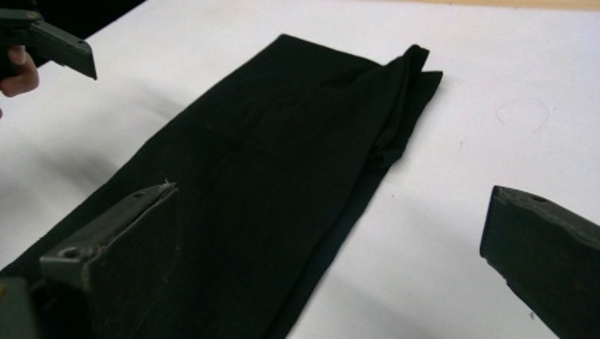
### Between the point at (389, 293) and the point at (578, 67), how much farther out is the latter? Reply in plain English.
Around 6.4 cm, I think.

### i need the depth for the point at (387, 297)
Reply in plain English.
The point at (387, 297) sits about 15.7 cm away.

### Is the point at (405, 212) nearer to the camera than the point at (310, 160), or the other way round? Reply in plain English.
The point at (405, 212) is in front.

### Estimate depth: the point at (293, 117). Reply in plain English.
Its depth is about 25.9 cm.

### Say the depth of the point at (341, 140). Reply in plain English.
Roughly 22.8 cm from the viewpoint.

